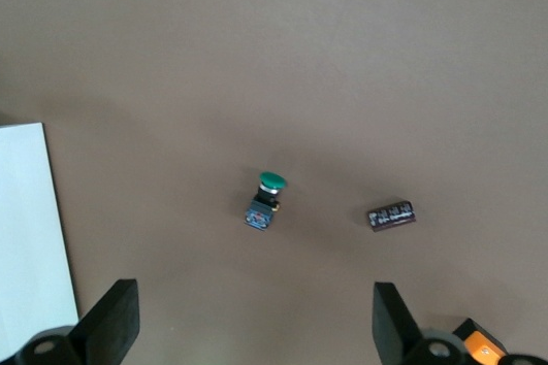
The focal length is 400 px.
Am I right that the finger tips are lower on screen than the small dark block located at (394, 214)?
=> Yes.
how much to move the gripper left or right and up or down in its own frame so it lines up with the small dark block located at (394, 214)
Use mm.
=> Right 166 millimeters and down 81 millimeters.
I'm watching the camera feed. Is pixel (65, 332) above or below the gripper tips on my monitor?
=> Below.
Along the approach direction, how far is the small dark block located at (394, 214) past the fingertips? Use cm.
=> Approximately 38.7 centimeters.
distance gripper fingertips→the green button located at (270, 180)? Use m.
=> Approximately 0.400 meters.
